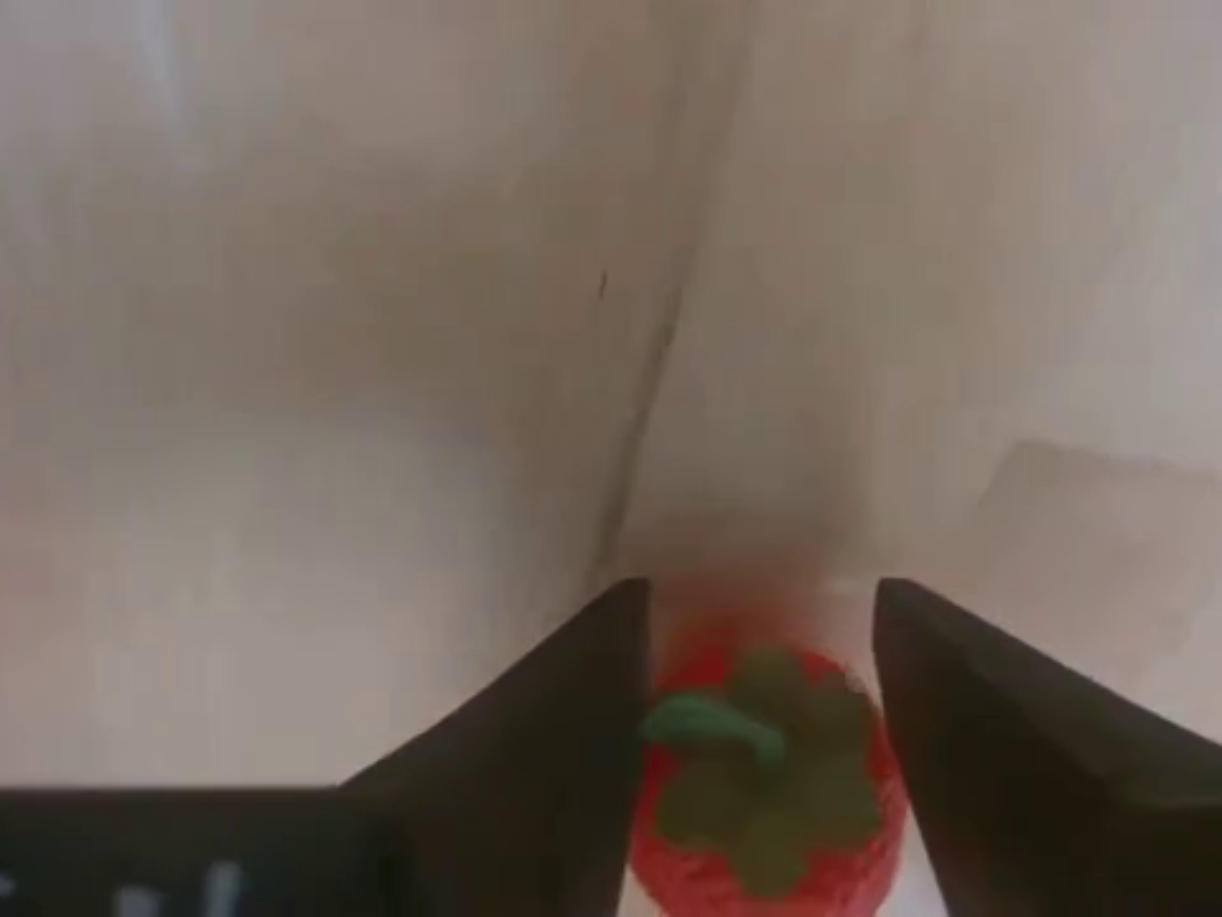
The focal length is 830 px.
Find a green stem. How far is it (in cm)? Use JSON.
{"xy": [688, 717], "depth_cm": 9.5}
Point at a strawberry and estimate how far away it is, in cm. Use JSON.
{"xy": [772, 793], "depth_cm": 9.3}
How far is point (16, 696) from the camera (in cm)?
11.4
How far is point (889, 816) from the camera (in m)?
0.094
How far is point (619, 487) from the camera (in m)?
0.107
